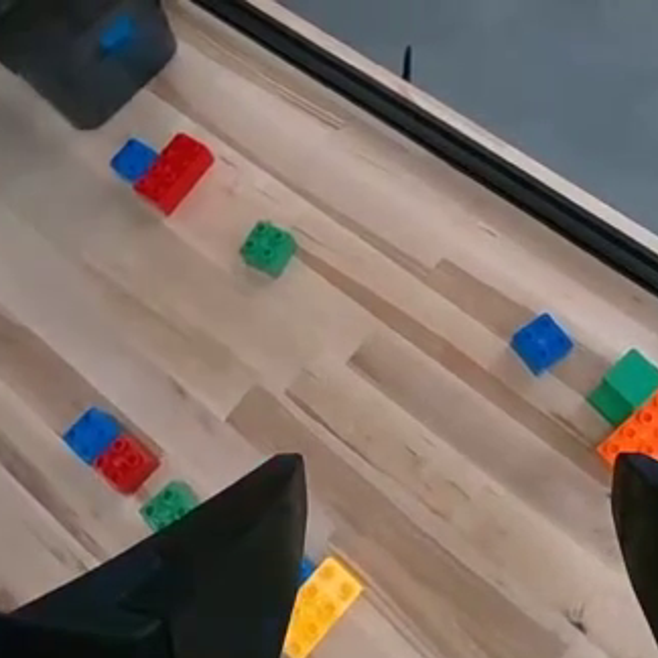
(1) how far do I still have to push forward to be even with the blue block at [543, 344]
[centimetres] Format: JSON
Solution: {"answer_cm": 35.3}
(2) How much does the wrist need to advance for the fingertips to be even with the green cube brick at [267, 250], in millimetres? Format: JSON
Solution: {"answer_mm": 416}
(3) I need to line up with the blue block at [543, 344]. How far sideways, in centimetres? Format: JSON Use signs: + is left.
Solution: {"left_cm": -8.7}
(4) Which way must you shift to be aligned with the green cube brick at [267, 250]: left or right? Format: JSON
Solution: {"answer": "left"}
